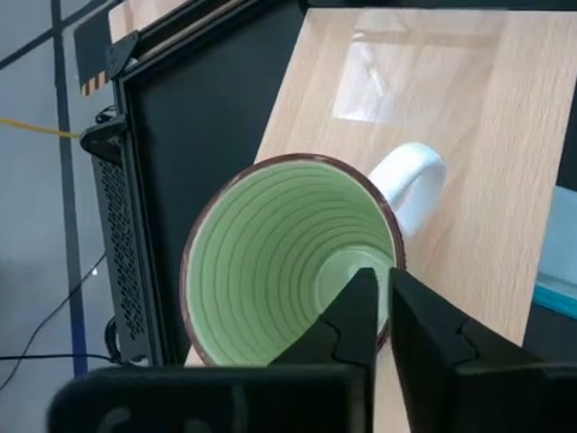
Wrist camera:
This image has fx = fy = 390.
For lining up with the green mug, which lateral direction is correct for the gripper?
left

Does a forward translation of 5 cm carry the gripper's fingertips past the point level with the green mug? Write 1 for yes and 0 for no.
0

